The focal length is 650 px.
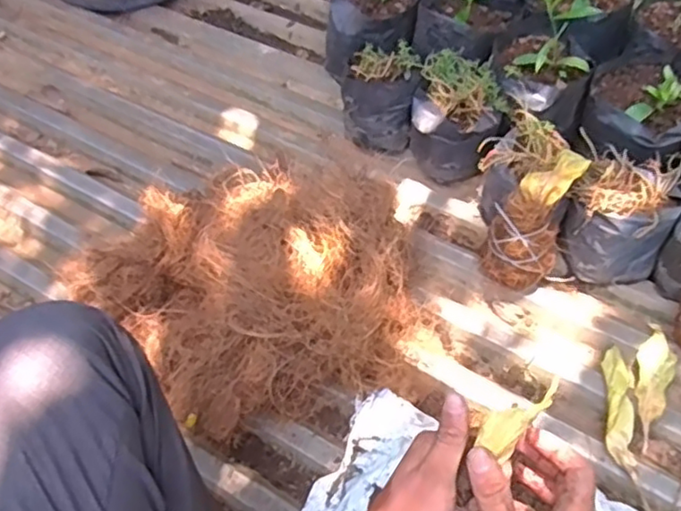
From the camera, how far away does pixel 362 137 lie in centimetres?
100.2

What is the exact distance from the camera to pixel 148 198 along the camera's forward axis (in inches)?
33.55

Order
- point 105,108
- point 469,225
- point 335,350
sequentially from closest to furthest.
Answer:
point 335,350 → point 469,225 → point 105,108

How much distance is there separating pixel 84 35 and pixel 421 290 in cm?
83.8

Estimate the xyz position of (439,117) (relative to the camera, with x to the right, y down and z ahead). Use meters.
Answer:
(0.144, -0.199, 0.937)

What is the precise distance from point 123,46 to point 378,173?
0.55 metres

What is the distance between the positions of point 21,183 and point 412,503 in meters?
0.87

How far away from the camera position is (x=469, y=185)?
3.253 feet

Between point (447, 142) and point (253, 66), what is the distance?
0.44 m

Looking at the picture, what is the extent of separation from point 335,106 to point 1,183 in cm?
55.4

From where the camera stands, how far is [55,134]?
1096mm

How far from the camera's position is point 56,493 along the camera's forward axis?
408mm

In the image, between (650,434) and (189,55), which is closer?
(650,434)

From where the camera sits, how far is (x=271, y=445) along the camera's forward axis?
2.533 feet

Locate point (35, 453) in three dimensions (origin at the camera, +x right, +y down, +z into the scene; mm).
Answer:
(-190, 123, 407)

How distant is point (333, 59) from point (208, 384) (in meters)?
0.60

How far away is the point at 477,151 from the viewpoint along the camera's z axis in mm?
932

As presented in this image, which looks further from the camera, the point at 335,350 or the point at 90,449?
the point at 335,350

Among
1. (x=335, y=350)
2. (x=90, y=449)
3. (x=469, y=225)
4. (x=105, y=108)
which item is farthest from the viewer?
(x=105, y=108)

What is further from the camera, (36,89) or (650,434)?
(36,89)

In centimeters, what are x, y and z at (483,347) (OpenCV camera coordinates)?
(18.6, 12.0, 83.9)

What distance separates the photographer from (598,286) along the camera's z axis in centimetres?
90.0

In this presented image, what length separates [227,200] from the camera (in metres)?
0.76
